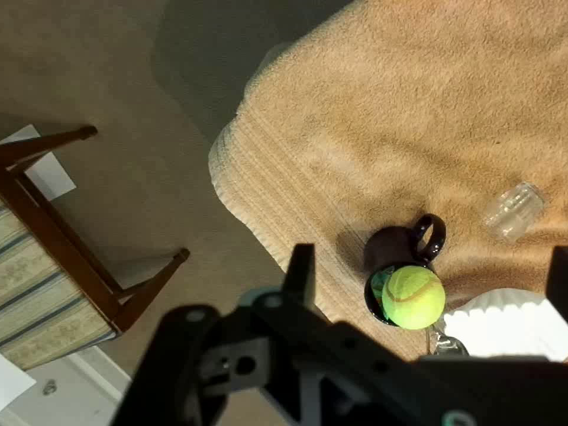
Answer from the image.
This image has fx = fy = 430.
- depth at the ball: 41.3 centimetres
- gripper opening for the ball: 6.1 centimetres
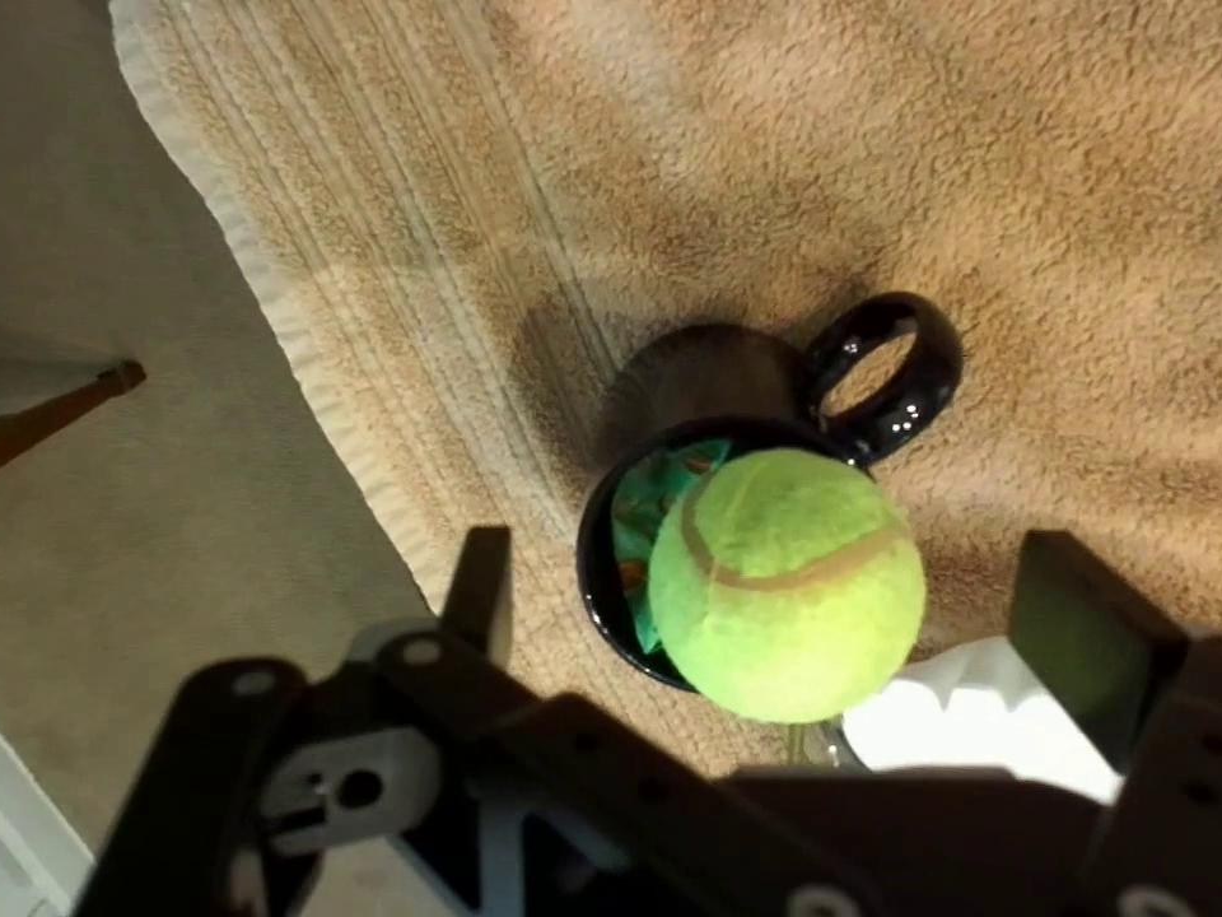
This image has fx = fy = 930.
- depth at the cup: 25.5 centimetres
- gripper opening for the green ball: 6.0 centimetres
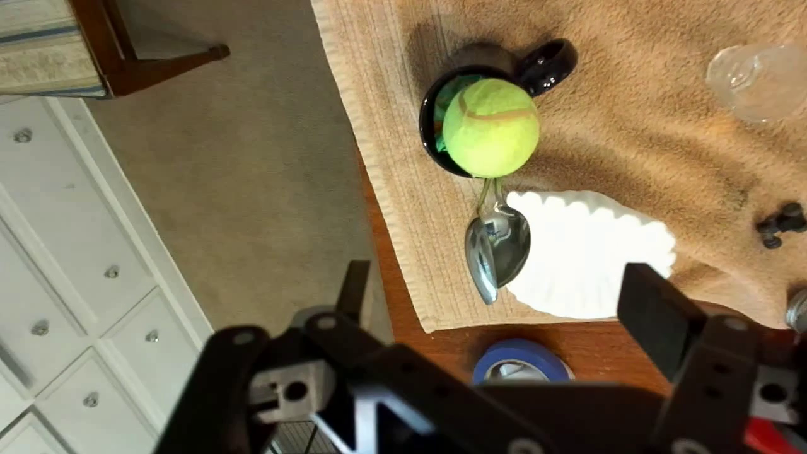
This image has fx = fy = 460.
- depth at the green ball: 28.0 centimetres
